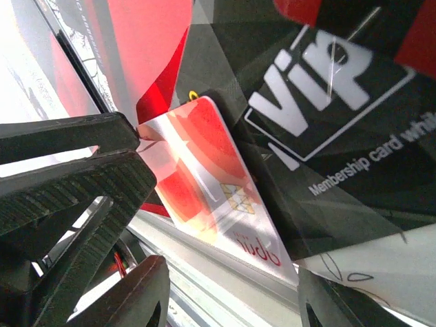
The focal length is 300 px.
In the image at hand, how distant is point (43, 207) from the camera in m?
0.083

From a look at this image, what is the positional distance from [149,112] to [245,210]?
4.7cm

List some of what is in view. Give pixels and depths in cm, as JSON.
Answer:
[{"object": "VIP card", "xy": [345, 102], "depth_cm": 4.3}]

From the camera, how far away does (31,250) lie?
0.419ft

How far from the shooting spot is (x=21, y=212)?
0.262 feet

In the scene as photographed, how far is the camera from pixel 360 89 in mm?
40

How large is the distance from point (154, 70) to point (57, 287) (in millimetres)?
72

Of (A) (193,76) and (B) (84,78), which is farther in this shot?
(B) (84,78)

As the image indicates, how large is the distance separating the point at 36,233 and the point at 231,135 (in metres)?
0.105

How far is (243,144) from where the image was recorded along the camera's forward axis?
66 mm

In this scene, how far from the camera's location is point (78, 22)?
0.374 feet

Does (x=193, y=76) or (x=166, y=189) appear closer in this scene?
(x=193, y=76)

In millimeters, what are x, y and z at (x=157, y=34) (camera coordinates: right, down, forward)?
(-14, -31, 72)

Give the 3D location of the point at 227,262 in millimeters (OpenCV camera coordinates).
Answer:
(5, 51, 151)

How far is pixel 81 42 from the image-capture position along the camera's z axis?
123mm

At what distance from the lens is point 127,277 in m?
0.077

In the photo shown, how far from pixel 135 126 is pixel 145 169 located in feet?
0.100

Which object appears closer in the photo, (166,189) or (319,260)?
(319,260)
